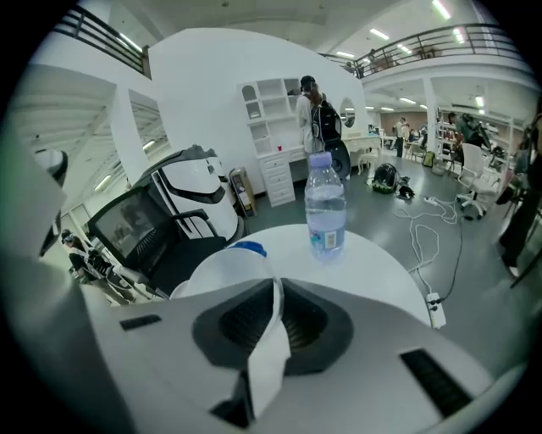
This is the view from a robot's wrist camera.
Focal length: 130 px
true distance the translucent white cup at (223, 274) to the point at (379, 203): 189 cm.
farther one between the translucent white cup at (223, 274) and the point at (289, 247): The point at (289, 247).
distance from camera to the point at (175, 253): 75 cm.
closer to viewer the point at (313, 262) vs the point at (350, 192): The point at (313, 262).
depth of the point at (379, 203): 138 cm.
lens-to-point at (181, 199) distance: 81 cm.
